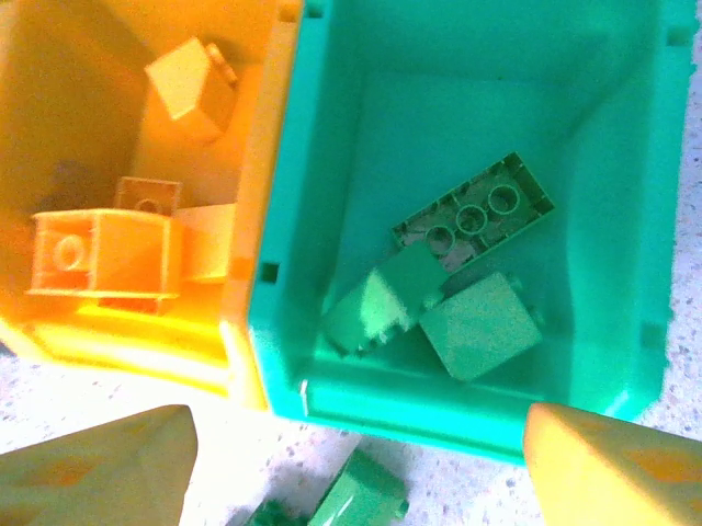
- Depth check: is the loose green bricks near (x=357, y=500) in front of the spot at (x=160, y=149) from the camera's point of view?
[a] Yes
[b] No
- [a] Yes
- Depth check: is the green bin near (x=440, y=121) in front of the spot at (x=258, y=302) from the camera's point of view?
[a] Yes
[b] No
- [b] No
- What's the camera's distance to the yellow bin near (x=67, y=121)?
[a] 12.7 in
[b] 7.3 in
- [b] 7.3 in
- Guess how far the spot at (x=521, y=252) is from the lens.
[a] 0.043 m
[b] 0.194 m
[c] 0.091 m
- [b] 0.194 m
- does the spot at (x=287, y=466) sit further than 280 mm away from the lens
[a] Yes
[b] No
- [b] No
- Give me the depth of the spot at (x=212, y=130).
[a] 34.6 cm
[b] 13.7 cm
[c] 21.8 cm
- [c] 21.8 cm
